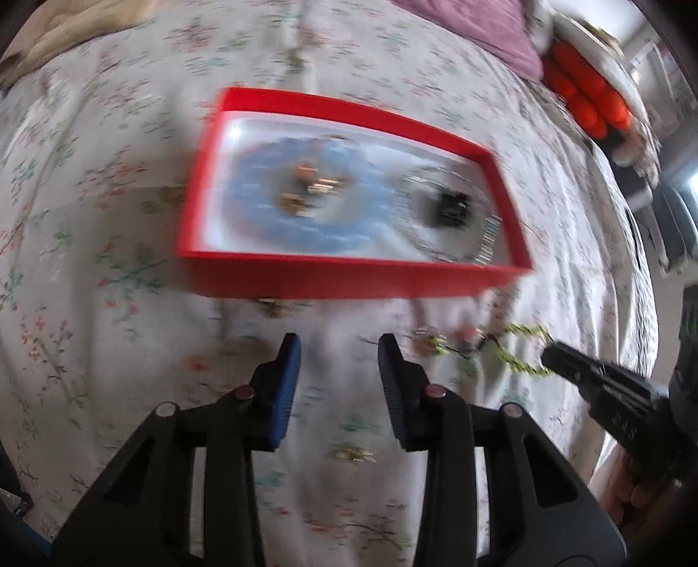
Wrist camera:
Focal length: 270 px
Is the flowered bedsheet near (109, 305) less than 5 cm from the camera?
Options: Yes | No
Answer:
No
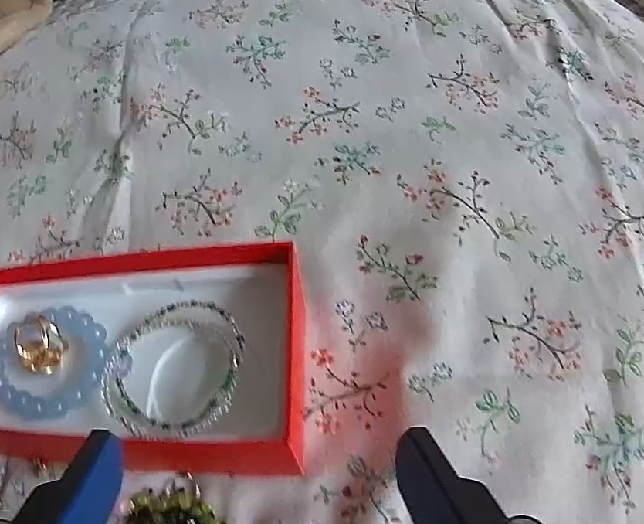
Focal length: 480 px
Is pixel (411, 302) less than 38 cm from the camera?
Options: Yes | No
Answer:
Yes
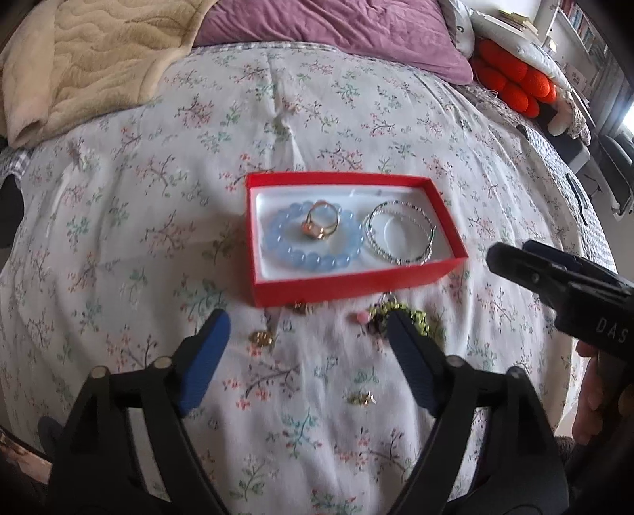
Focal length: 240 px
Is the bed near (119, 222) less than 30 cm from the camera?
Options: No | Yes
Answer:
Yes
